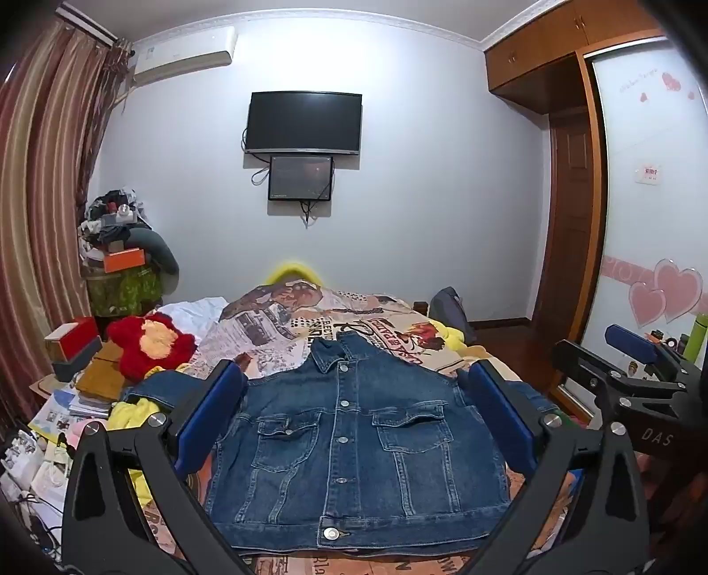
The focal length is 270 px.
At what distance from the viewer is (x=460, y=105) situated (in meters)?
1.666

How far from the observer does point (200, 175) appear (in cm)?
154.2

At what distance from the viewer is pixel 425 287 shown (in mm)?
2018

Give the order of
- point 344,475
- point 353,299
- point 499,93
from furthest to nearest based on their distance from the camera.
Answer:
point 499,93, point 353,299, point 344,475

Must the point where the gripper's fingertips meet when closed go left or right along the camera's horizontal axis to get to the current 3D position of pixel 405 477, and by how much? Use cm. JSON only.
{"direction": "right", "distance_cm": 6.8}

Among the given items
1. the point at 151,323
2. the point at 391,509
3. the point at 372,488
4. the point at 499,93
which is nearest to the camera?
the point at 391,509

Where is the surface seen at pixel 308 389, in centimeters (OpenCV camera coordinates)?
(-10.3, 23.1, 55.9)

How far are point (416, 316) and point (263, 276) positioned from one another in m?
1.202

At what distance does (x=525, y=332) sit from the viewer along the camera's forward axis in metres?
2.125

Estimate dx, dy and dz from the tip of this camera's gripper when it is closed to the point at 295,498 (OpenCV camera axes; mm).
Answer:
(-78, 246, 138)

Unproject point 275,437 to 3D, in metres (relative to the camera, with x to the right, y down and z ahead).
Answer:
(-0.149, 0.285, 0.436)

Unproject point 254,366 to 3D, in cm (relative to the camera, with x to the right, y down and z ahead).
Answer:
(-26.1, 21.4, 65.1)

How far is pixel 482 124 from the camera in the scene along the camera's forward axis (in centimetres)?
172.9

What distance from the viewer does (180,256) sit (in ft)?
5.456

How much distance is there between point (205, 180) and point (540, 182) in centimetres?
275.5

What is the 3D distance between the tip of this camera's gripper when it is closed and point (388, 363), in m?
0.506

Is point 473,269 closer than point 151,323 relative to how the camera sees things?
No

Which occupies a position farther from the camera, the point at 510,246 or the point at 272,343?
the point at 510,246

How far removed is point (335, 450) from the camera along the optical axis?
37.3 cm

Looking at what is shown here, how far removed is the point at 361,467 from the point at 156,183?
2.100 metres

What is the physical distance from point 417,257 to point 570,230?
1.367 meters

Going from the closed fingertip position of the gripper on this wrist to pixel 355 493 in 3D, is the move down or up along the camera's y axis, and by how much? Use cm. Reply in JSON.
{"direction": "down", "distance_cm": 23.0}

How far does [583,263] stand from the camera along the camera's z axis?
1.557 meters

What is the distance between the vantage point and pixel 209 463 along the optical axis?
14.17 inches

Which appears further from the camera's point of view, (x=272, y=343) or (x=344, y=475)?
(x=272, y=343)

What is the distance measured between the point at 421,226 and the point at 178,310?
1.613 metres

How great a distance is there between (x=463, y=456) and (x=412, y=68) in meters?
2.249
